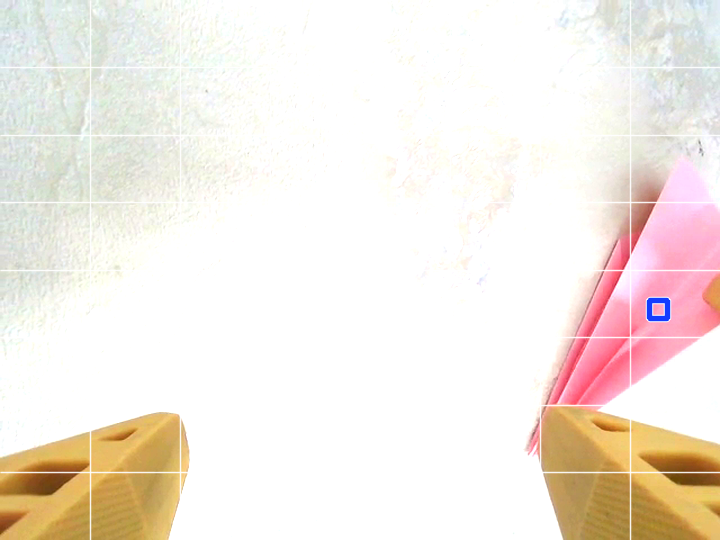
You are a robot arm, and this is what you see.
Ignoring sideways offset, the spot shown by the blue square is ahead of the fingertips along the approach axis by 15.3cm.
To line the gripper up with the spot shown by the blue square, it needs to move 17.8cm to the right.
